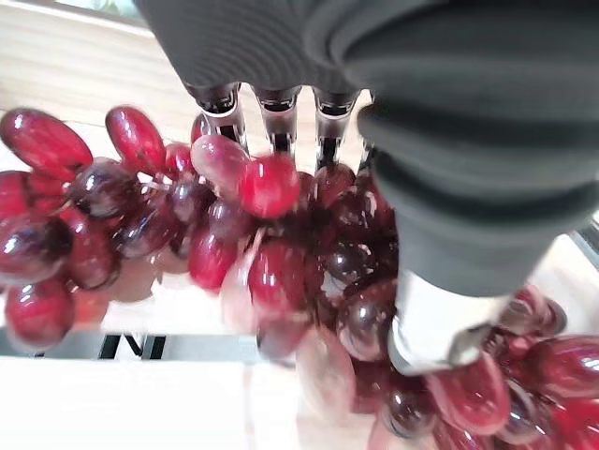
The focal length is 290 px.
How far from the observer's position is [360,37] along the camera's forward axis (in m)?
0.04

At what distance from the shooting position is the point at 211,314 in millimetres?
118

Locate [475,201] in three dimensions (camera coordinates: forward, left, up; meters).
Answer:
(0.050, -0.029, 0.007)

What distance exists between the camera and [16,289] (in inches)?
3.94

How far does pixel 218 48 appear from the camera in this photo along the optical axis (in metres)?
0.06

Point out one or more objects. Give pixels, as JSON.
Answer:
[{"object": "red grapes", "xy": [281, 273]}]

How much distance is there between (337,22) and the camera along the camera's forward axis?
4.6cm

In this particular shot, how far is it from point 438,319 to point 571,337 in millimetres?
75

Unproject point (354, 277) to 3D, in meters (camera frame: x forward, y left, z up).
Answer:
(0.115, -0.019, -0.014)

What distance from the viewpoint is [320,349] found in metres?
0.11

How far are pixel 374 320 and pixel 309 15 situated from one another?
0.270ft

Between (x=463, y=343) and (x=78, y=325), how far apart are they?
0.434 ft

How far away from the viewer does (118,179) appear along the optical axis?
12.4cm

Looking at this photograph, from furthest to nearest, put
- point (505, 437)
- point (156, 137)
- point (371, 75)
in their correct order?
point (156, 137)
point (505, 437)
point (371, 75)

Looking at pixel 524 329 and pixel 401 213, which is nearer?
pixel 401 213

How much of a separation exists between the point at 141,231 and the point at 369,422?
12.3cm

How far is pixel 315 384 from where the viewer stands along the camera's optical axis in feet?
0.35

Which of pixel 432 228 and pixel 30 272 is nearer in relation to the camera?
pixel 432 228
